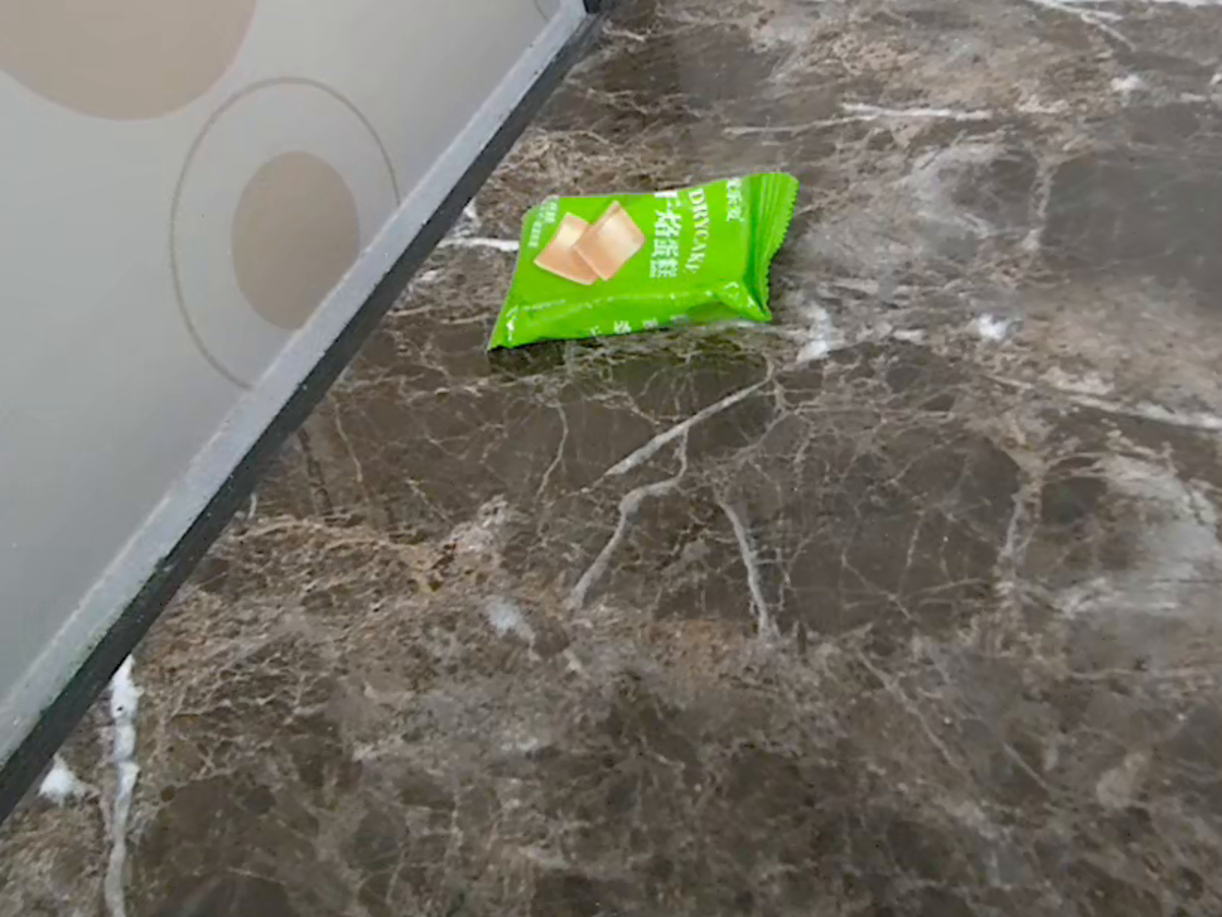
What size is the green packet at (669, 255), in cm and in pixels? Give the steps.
Actual size ≈ 7.6 cm
Opposite edges: (514, 271), (781, 245)
Apparent size = √((781 - 514)² + (271 - 245)²) = 268 px
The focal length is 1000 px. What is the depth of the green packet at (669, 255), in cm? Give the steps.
Depth = focal length · actual size / apparent size = 1000 · 7.6 / 268 = 28.4 cm
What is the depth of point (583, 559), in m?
0.228
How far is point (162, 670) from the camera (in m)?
0.229
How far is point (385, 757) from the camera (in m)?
0.205
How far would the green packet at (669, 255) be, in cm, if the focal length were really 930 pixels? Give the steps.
Depth = focal length · actual size / apparent size = 930 · 7.6 / 268 = 26.4 cm
